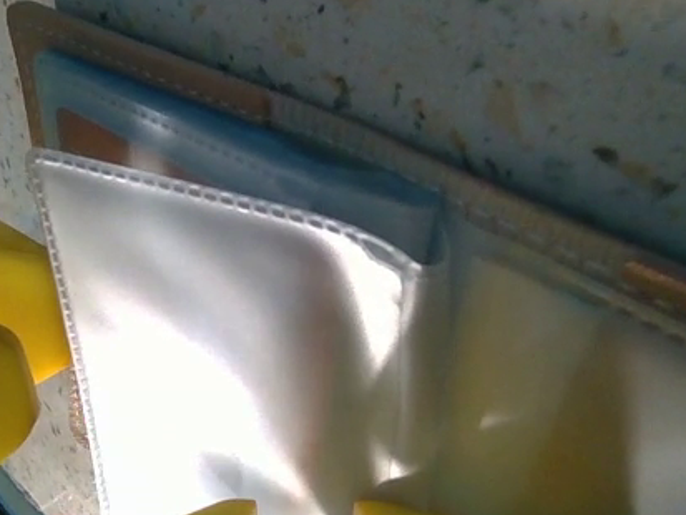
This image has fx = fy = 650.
Q: How far off is the surface at 583,495 from whoever took this picture?
(A) 13.7 cm
(B) 6.8 cm
A: B
Q: Please compute the straight-line distance between the surface at 459,341 and the surface at 196,245.
(A) 3.6 cm
(B) 6.1 cm
A: A
Q: Between the surface at 147,245 and the surface at 583,495, how far is it?
(A) 6.3 cm
(B) 3.1 cm
(C) 1.5 cm
A: A
Q: Please report the distance between the lens and the surface at 459,341.
(A) 7.0 cm
(B) 12.4 cm
A: A
Q: Distance of the surface at 147,245 from the lens?
(A) 9.1 cm
(B) 5.5 cm
(C) 14.9 cm
(D) 3.4 cm
A: A
Q: what is distance of the surface at 319,344 to the camera
(A) 17.1 cm
(B) 82.2 cm
(C) 7.8 cm
(D) 37.5 cm
A: C
